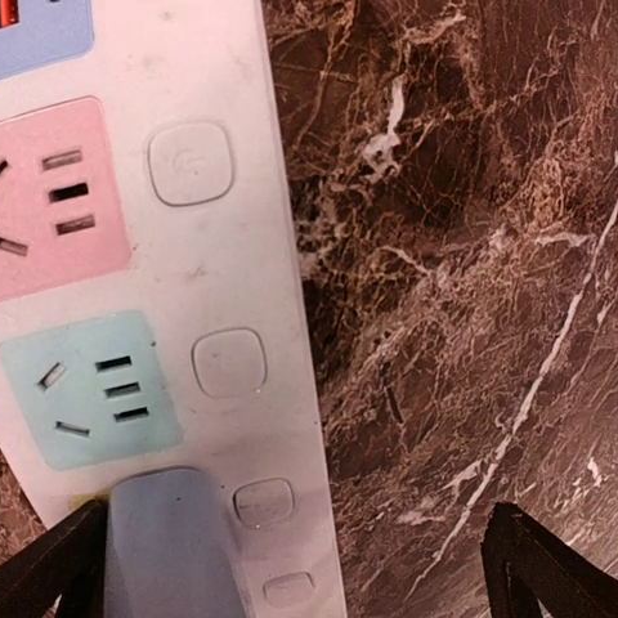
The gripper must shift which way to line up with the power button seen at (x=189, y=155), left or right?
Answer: My answer: left.
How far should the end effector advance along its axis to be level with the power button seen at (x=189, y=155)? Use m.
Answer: Approx. 0.018 meters.
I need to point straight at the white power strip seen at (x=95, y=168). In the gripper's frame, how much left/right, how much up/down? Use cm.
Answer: It's 3.7 centimeters left and 8.0 centimeters up.
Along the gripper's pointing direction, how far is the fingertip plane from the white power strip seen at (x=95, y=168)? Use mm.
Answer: It's 12 millimeters.
